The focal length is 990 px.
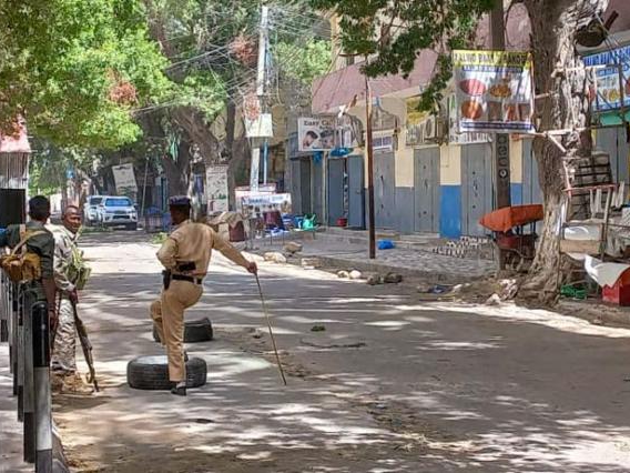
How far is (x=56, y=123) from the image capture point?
2416 cm

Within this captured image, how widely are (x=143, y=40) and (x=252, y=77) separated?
1392 centimetres

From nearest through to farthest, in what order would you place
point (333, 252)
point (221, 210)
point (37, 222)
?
point (37, 222) < point (333, 252) < point (221, 210)

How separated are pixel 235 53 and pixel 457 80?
25966mm

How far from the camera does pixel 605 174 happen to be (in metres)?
16.0

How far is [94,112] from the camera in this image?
75.0ft

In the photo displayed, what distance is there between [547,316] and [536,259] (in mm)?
2057

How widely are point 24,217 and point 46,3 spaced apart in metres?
13.1

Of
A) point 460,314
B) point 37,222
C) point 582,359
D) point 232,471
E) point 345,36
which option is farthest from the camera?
point 345,36

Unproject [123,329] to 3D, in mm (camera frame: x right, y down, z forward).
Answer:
(-2583, 1251, 13464)

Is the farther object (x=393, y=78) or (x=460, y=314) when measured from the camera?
(x=393, y=78)

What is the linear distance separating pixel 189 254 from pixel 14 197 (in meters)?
18.9

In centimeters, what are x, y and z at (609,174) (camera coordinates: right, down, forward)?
(478, -100, 1605)

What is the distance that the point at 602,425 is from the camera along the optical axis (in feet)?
24.3

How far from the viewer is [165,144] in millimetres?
49841

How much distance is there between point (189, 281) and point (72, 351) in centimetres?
128

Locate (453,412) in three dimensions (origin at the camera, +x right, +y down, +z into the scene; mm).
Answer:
(1115, 1419, 8007)

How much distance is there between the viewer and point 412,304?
16274 mm

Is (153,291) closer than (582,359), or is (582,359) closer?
(582,359)

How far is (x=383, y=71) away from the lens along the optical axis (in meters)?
18.2

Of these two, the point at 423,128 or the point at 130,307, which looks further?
the point at 423,128

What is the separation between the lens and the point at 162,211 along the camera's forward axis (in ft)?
188

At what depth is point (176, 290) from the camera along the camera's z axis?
27.8 feet
